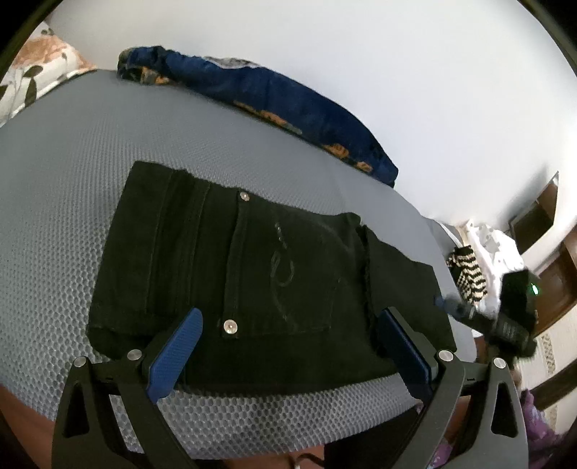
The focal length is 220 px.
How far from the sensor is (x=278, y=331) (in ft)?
0.54

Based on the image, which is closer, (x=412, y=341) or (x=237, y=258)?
(x=412, y=341)

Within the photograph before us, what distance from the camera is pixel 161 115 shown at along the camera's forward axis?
0.27 metres

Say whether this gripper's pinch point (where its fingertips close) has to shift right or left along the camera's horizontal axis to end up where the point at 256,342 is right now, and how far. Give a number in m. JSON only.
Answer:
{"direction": "left", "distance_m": 0.023}

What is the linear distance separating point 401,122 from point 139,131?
2.209ft

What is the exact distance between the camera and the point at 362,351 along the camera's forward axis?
7.79 inches

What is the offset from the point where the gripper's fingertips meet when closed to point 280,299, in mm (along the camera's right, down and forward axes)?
(-6, 11, 50)

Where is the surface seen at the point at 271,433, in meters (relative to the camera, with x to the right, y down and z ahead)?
(-0.012, 0.134, 0.114)

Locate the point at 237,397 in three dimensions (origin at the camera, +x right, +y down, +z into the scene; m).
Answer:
(-0.035, 0.104, 0.121)

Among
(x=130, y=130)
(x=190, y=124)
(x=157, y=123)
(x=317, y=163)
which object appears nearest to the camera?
(x=130, y=130)

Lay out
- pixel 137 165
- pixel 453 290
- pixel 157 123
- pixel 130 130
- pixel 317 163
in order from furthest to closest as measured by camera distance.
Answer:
pixel 453 290
pixel 317 163
pixel 157 123
pixel 130 130
pixel 137 165

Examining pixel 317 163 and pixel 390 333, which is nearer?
pixel 390 333

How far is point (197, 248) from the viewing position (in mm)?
148

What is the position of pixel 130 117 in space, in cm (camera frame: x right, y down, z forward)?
(-23.5, -18.7, 22.9)

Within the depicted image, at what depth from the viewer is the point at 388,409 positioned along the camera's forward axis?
171mm

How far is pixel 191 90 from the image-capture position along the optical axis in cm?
36.9

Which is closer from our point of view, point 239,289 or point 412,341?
point 412,341

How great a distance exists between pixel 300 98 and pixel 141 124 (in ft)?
1.09

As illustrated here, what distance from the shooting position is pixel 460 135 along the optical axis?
1.821 ft

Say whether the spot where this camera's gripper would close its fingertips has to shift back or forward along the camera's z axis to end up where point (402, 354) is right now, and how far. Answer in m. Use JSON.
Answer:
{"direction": "back", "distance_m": 0.052}

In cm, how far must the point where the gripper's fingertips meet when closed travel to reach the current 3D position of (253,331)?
4.2

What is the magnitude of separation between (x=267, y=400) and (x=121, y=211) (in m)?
0.17

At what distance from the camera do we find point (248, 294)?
162 mm

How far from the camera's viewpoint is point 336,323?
0.662ft

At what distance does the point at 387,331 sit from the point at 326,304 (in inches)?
4.47

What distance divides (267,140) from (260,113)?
0.337ft

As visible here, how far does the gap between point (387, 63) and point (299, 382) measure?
69.3 cm
